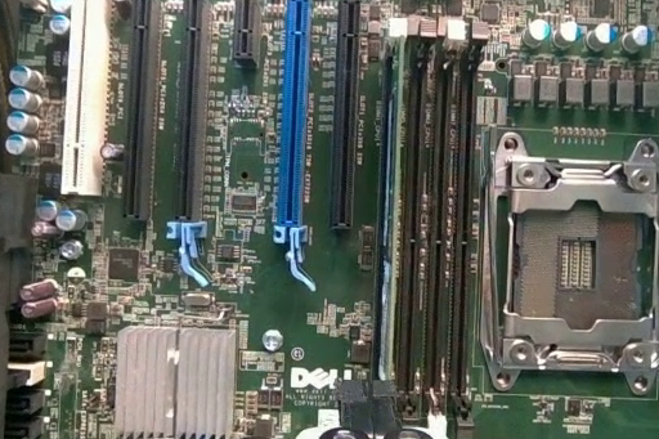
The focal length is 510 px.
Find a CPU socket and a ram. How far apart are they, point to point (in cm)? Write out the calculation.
CPU socket: pixel (575, 258), depth: about 20.4 cm
Ram: pixel (385, 220), depth: about 19.8 cm
Difference across the image: about 7.9 cm
Depth difference = 20.4 - 19.8 = 0.6 cm
Total distance = sqrt(difference across the image^2 + depth difference^2) = sqrt(7.9^2 + 0.6^2) = 7.9 cm
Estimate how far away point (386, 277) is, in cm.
18.6
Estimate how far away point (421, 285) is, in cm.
20.2
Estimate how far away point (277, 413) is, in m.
0.20
